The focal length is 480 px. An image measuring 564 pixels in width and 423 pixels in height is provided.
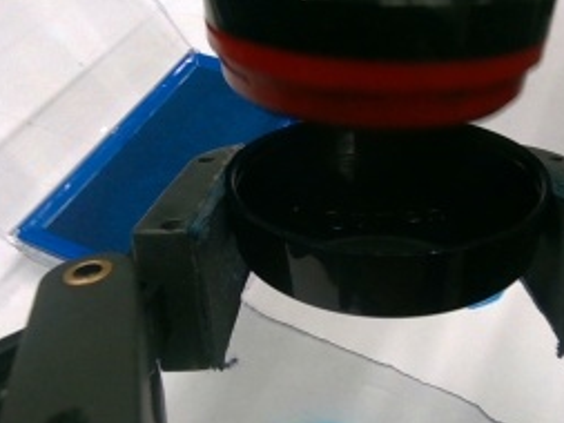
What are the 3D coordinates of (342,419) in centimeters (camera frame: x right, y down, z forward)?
(2.1, 7.1, 16.3)

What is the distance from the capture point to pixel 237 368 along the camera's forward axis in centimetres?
18.2

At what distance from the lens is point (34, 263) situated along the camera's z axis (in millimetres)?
230

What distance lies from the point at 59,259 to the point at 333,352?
0.12 m

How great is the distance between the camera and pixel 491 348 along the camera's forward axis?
165mm

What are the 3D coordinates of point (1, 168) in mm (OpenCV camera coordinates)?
(-144, -23, 273)

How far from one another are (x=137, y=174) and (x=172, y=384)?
9.7cm

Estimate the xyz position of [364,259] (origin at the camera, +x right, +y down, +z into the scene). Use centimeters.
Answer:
(1.2, 0.7, 6.6)

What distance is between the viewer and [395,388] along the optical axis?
165 mm

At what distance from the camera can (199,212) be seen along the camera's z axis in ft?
0.26

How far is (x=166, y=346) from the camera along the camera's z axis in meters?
0.08

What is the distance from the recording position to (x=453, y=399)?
0.16 meters

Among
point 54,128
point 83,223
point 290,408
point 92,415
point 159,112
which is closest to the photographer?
point 92,415

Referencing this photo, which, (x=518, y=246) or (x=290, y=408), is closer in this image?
(x=518, y=246)

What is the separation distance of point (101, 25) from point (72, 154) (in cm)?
6.8

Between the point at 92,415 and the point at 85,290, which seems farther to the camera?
the point at 85,290

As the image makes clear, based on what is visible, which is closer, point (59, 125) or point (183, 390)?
point (183, 390)

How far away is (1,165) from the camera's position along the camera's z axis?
27.4cm

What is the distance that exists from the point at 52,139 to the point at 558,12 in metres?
0.30

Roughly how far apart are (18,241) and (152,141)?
71 millimetres

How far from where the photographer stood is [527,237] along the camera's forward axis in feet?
0.24

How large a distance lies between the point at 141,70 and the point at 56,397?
27.8 centimetres

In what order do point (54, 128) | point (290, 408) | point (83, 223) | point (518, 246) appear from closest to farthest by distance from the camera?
1. point (518, 246)
2. point (290, 408)
3. point (83, 223)
4. point (54, 128)
